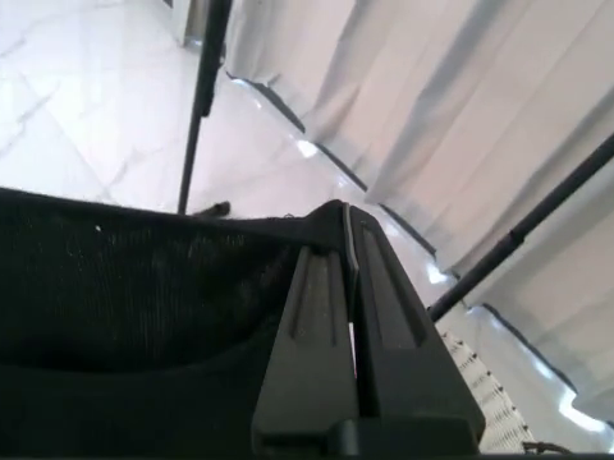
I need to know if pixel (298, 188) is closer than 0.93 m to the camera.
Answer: nope
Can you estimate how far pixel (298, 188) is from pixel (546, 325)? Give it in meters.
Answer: The actual distance between pixel (546, 325) and pixel (298, 188) is close to 1.02 m.
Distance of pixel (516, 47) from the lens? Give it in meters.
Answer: Looking through the camera, pixel (516, 47) is about 1.20 m away.
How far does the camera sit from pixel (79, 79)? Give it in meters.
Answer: Relative to the camera, pixel (79, 79) sits at a depth of 1.65 m.
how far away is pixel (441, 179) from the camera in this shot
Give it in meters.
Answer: Pixel (441, 179) lies at roughly 1.54 m from the camera.
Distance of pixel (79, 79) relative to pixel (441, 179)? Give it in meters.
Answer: Straight-line distance, pixel (441, 179) to pixel (79, 79): 1.47 m.
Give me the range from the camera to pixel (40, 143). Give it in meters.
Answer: Relative to the camera, pixel (40, 143) sits at a depth of 1.38 m.
